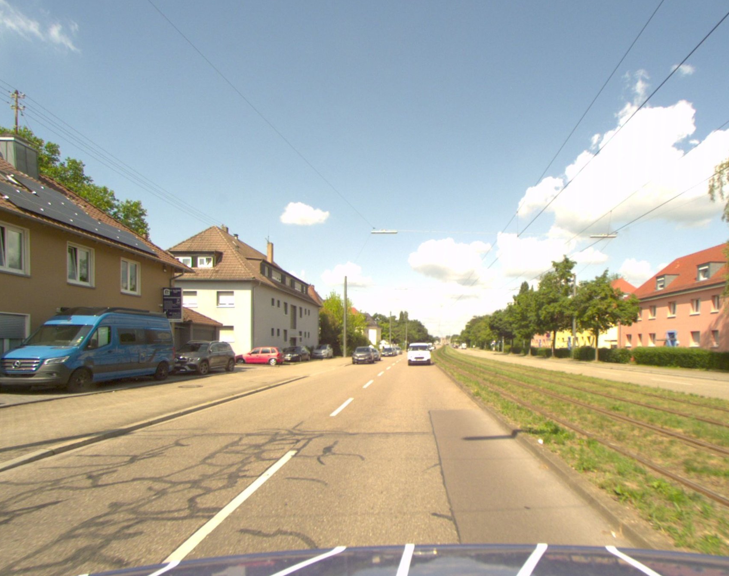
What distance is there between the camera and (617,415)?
904cm

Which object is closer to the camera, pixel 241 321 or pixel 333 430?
pixel 333 430

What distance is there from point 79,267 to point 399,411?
1474 centimetres

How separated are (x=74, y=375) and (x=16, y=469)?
7680mm

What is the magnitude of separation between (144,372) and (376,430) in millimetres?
11666

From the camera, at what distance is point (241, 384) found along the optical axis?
16691 millimetres

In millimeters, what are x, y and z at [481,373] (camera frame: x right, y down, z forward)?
(7962, 5745, 25167)

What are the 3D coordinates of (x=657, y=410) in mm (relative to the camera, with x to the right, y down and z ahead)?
(8340, 3411, 9817)

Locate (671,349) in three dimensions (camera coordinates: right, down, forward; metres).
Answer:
(29.22, 5.69, 33.51)

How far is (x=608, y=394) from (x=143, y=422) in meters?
15.0

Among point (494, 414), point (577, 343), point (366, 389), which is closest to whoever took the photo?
point (494, 414)

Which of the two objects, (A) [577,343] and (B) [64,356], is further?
(A) [577,343]

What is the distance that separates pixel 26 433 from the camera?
7.94m

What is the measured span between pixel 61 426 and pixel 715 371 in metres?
33.7

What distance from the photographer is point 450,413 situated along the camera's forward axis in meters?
10.0

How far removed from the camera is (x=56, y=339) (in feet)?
46.7

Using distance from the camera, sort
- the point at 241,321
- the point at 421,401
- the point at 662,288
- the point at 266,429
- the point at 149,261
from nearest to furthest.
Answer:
the point at 266,429 → the point at 421,401 → the point at 149,261 → the point at 241,321 → the point at 662,288

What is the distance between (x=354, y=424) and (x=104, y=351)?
9.90 m

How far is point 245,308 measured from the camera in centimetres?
3258

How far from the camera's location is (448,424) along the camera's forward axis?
8342 mm

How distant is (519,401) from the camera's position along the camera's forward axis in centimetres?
1186

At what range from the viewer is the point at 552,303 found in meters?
48.5

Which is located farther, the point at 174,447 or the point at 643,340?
the point at 643,340
